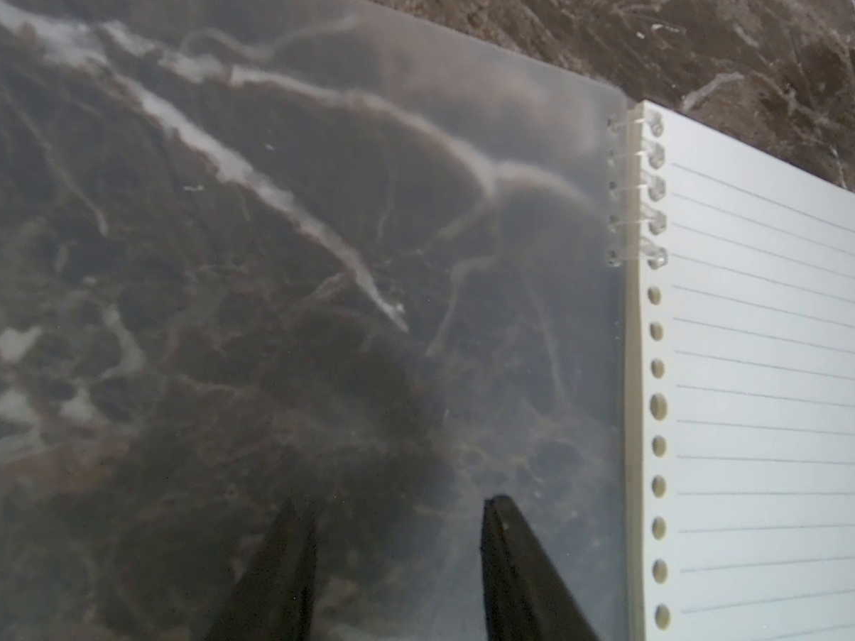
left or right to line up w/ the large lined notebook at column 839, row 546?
Right, I think.
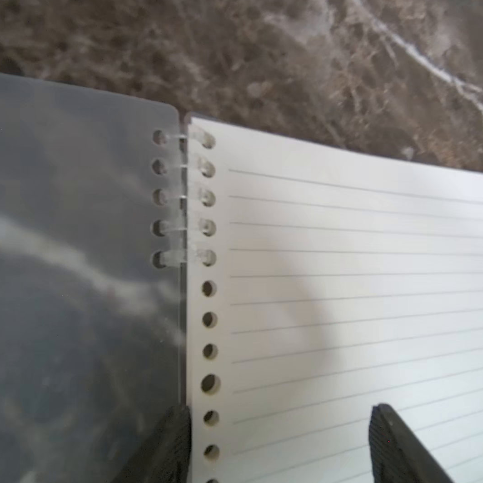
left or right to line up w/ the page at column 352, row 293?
Right, I think.
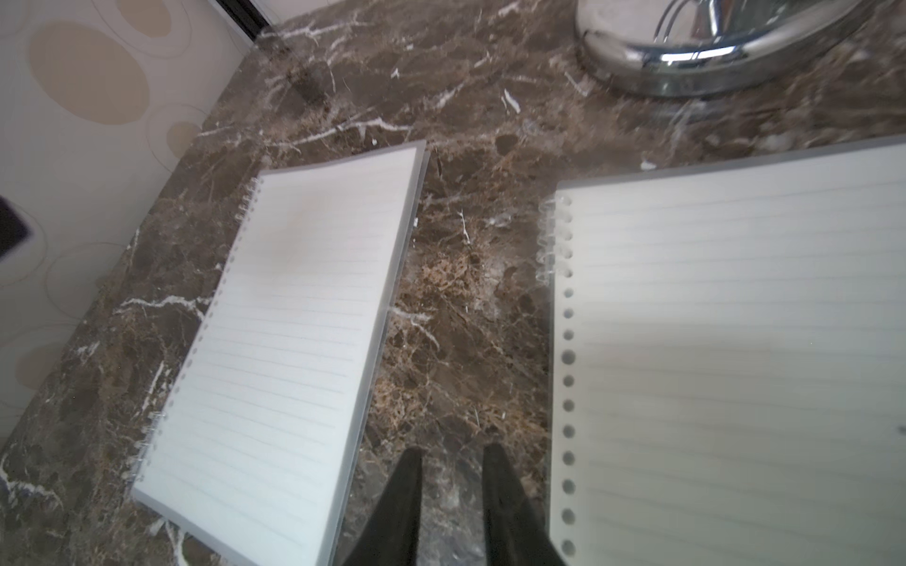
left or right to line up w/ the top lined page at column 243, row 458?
Left, I think.
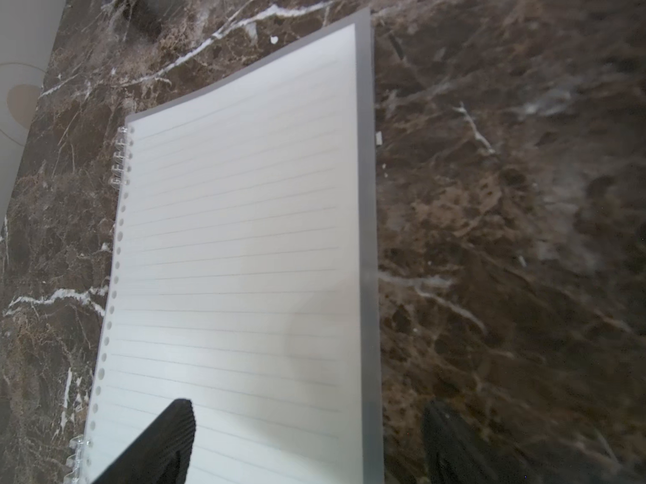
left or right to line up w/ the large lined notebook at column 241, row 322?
Left, I think.
